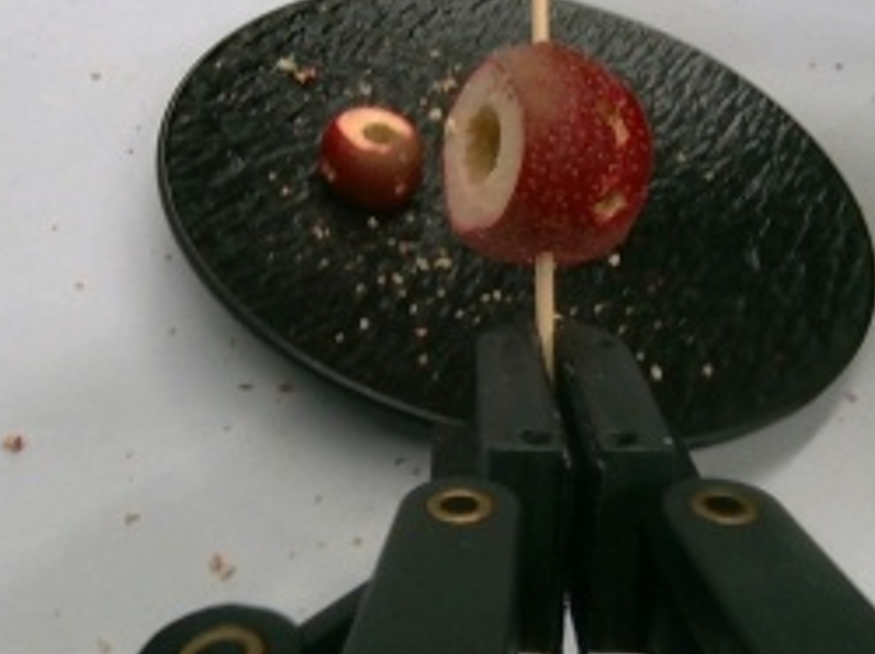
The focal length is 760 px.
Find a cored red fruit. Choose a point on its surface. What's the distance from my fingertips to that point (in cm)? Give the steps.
Where the fingertips would meet: at (531, 393), depth ≈ 11.4 cm
Cored red fruit: at (544, 124), depth ≈ 7.9 cm
Forward = object depth − fingertip depth = 7.9 − 11.4 = -3.5 cm
Right of the fingertips ≈ -0.1 cm
Down from the fingertips ≈ -3.0 cm
Straight-line distance = √(forward² + right² + down²) = √((-3.5)² + (-0.1)² + (-3.0)²) = 4.6 cm
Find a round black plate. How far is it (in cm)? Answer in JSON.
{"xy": [736, 288], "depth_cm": 21.7}
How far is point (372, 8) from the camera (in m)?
0.272
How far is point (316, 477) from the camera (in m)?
0.170
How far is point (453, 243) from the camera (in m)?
0.214
